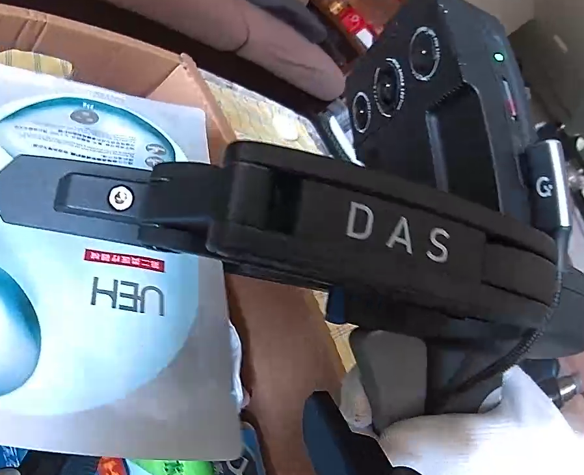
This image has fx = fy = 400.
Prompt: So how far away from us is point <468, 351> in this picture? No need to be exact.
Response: approximately 10 centimetres

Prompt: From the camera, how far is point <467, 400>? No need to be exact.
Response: approximately 11 centimetres

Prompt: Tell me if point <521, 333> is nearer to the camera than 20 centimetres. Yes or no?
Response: yes

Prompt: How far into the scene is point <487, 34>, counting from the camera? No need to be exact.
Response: approximately 10 centimetres

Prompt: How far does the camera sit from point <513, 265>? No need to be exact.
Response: approximately 7 centimetres

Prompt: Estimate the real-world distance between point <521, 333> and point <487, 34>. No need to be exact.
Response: approximately 9 centimetres

